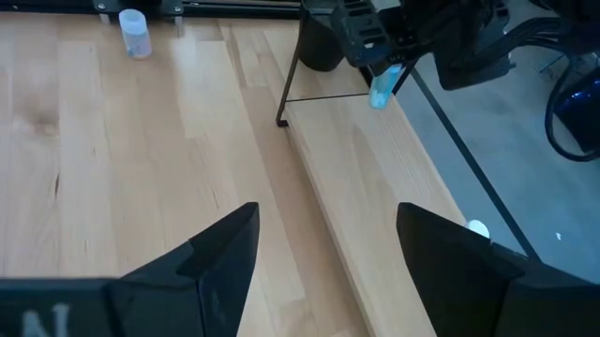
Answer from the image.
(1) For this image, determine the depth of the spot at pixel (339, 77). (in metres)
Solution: 0.556 metres
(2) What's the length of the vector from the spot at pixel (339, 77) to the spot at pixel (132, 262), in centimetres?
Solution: 43.5 centimetres
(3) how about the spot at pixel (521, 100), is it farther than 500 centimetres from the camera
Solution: Nope
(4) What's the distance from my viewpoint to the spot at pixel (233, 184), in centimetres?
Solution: 39.9 centimetres
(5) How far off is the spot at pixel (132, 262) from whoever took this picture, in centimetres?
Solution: 32.4 centimetres
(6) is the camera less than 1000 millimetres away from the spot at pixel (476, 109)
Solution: Nope
